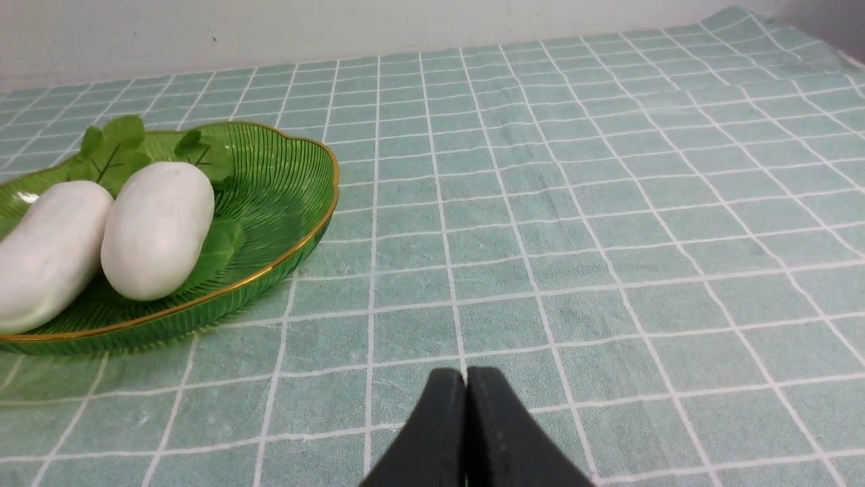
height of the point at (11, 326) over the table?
2.5 centimetres.

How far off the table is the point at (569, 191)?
0.0 centimetres.

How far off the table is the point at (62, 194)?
5.5 centimetres.

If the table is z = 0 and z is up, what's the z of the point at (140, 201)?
5.3 centimetres.

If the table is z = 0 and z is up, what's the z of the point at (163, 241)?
4.1 centimetres.

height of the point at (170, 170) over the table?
5.2 centimetres.

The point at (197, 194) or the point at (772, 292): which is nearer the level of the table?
The point at (772, 292).

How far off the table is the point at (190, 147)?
4.0 centimetres.

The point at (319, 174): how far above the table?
2.5 centimetres.

